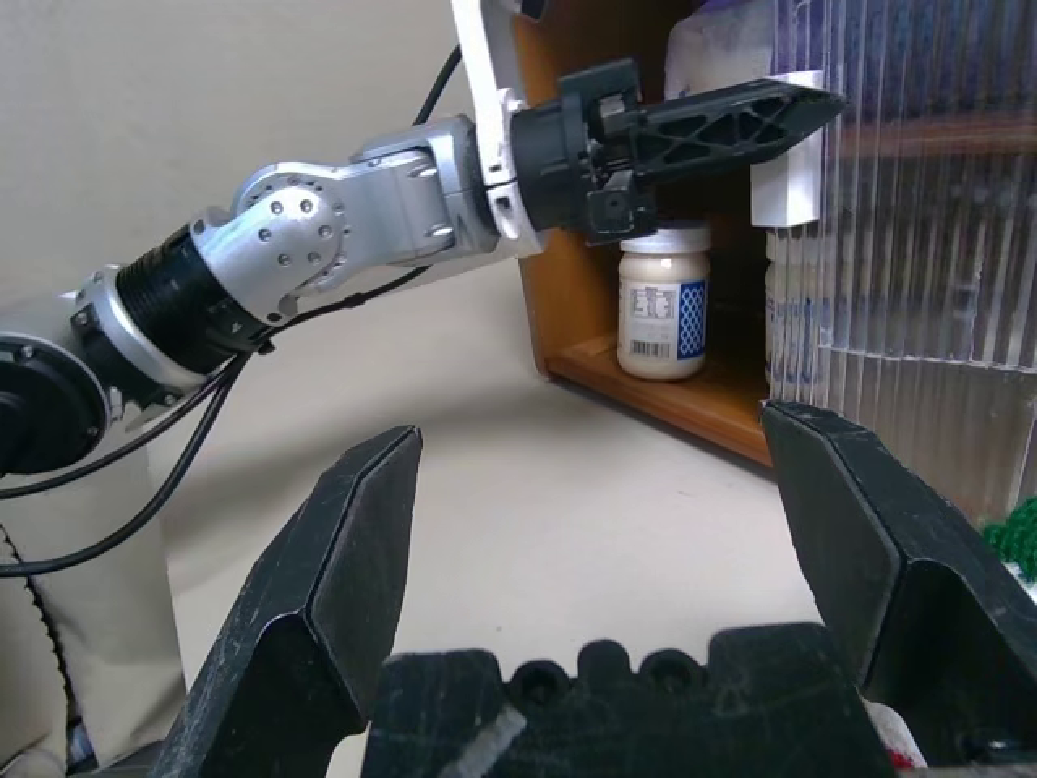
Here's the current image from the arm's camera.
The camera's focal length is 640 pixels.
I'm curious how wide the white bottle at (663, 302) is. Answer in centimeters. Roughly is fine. roughly 5cm
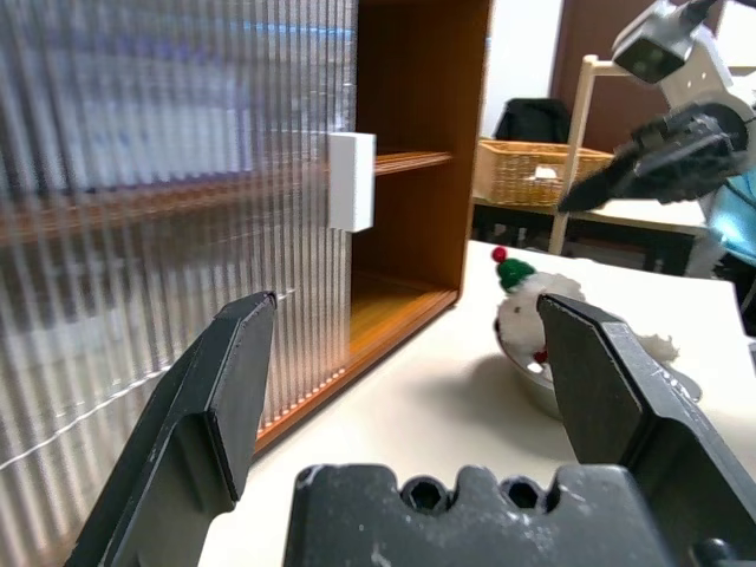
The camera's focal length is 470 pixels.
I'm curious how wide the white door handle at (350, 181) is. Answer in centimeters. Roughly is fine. roughly 3cm
